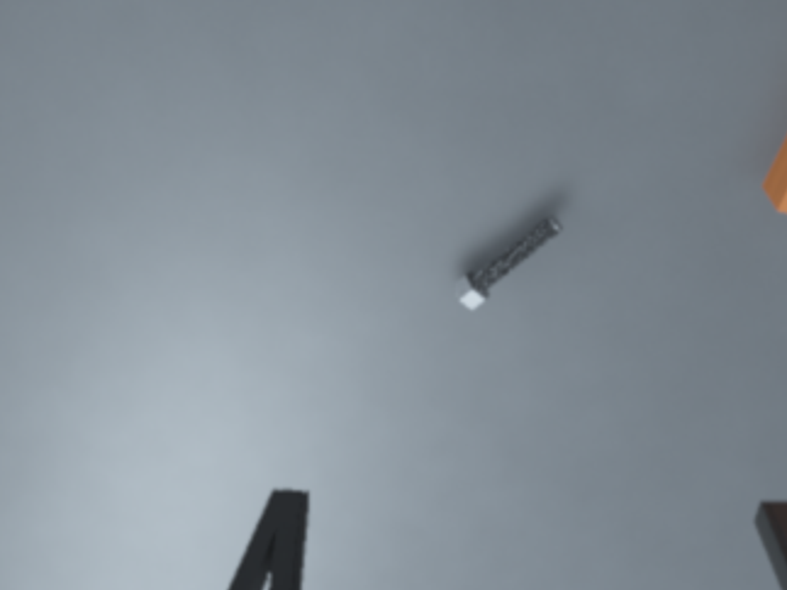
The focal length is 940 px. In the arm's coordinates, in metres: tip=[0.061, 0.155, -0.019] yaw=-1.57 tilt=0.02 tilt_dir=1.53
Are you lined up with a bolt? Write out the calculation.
Bolt: at (505, 262)
Spot straight below the gripper: (500, 272)
Offset right in the image ~ 0.001 m
Offset up in the image ~ 0.002 m
Image right, in the arm's axes = (cos(yaw), sin(yaw)) = (cos(-1.57), sin(-1.57)) = (0.001, -1.000)
Image up, in the arm's axes = (-sin(yaw), cos(yaw)) = (1.000, 0.001)
Move = offset right * image right + offset up * image up = 0.001 * (0.001, -1.000) + 0.002 * (1.000, 0.001) = (0.002, -0.001) m
Goal = tip + move = (0.061, 0.155) + (0.002, -0.001) = (0.063, 0.154) m
Distance to move = sqrt(0.002**2 + (-0.001)**2) = 0.002 m
Lined up (within 0.02 m)? 0.002 < 0.02, so yes
